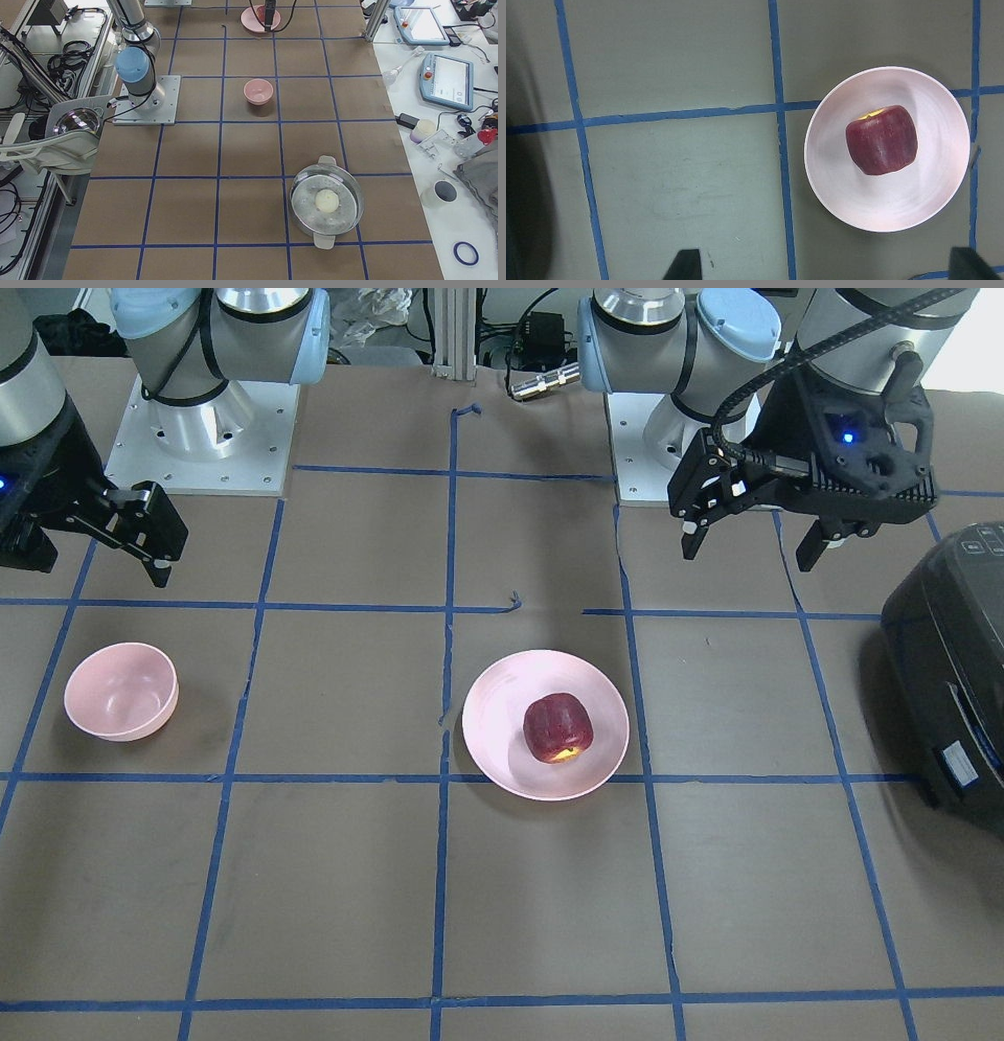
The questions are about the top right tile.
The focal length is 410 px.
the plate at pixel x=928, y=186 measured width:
196 mm.
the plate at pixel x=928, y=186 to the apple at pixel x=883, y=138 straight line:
129 mm.
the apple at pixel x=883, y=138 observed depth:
424 mm.
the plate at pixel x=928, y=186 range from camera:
513 mm.
